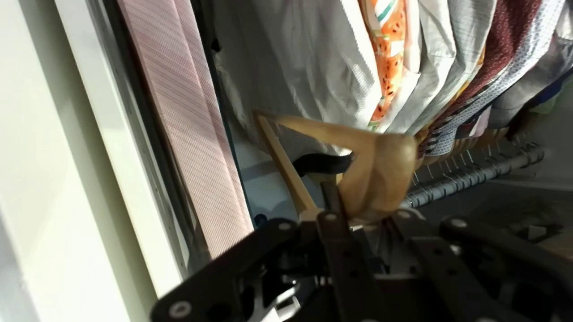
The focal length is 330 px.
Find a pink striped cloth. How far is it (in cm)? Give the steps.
Location: (160, 19)
Endpoints: (165, 129), (219, 110)
Span in the image = √((219 − 165)² + (129 − 110)²) = 57 px
Physical span ≈ 4.1 cm
Depth = focal length × physical span ÷ span in the image = 330 × 4.1 ÷ 57 = 23.7 cm
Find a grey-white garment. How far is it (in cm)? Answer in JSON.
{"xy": [474, 14], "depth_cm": 36.0}
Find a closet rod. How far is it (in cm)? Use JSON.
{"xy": [494, 166], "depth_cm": 65.7}
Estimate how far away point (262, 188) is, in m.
0.81
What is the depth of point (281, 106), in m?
0.57
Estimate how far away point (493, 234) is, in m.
0.11
